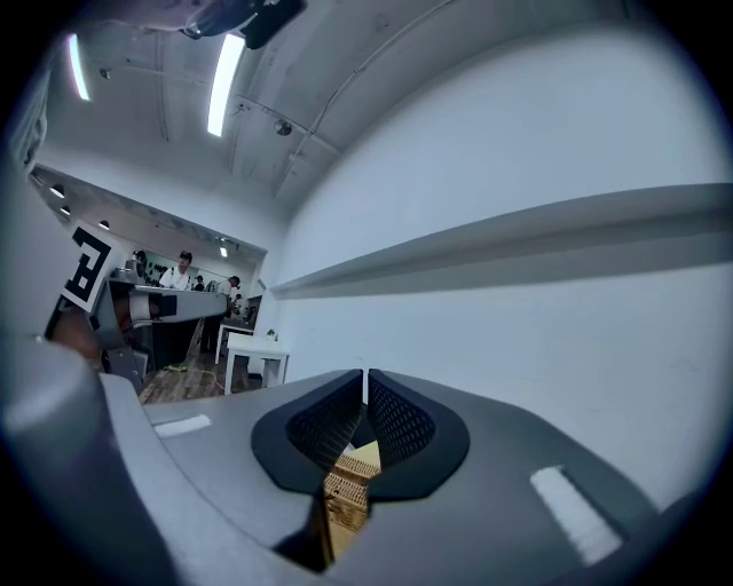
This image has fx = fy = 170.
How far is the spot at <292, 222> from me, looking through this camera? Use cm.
252.8
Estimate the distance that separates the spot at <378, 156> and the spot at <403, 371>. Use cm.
128.9
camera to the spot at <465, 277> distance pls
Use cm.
57.3
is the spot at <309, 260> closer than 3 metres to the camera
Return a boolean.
true
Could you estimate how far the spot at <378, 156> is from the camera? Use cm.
101.0
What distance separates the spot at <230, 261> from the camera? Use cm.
543.7
